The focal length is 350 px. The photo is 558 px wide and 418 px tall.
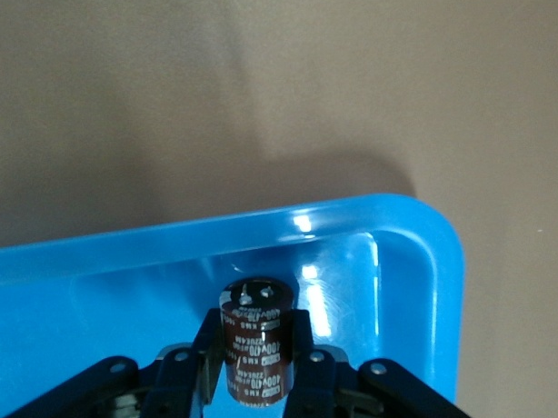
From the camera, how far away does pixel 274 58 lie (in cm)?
13.4

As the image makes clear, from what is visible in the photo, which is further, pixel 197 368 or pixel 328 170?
pixel 328 170

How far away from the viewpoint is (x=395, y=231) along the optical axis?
0.410 feet

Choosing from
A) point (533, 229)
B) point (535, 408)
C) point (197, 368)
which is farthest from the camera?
point (535, 408)

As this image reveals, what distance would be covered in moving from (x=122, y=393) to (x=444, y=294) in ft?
0.386

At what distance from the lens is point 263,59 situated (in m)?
0.133

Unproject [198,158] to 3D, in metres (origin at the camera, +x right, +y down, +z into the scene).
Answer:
(-0.032, -0.020, 0.142)

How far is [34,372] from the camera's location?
161 mm

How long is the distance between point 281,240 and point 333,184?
4.4 centimetres

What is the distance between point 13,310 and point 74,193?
61mm

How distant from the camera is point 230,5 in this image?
4.98 inches

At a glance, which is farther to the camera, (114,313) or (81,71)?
(114,313)

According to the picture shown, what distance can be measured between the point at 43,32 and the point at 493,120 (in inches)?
7.03

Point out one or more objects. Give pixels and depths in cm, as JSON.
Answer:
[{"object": "dark brown capacitor", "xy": [255, 339], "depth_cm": 13.4}]

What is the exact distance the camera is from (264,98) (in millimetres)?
138

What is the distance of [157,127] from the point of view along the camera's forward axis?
13.6cm

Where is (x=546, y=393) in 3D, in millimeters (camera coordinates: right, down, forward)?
(158, 109, 206)

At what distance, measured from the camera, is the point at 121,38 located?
0.126 m
